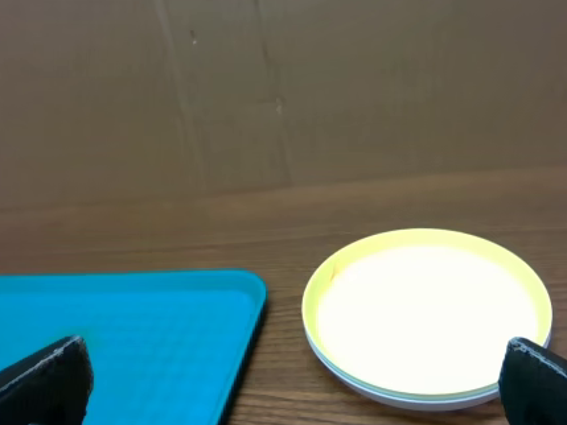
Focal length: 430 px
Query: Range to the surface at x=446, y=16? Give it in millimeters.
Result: Approximately 513 mm.
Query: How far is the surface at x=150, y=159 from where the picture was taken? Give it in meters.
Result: 0.697 m or so.
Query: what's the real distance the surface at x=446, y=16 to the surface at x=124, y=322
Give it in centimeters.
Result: Just about 50.5 cm.
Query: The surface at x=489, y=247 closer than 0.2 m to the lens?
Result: Nope
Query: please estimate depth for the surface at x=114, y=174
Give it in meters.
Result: Estimated at 0.726 m.
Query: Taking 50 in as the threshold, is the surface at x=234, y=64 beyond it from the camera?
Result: Nope
